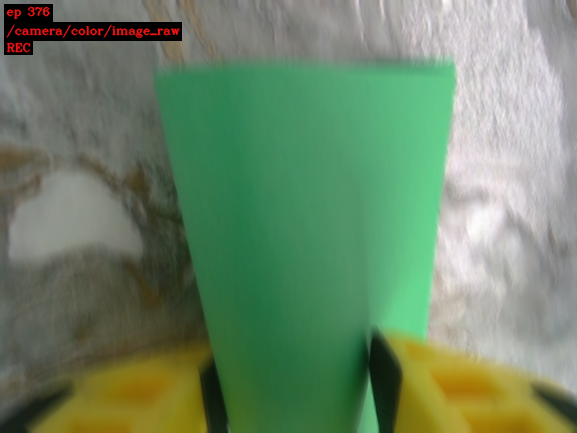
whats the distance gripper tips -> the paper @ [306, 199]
About 4.5 centimetres
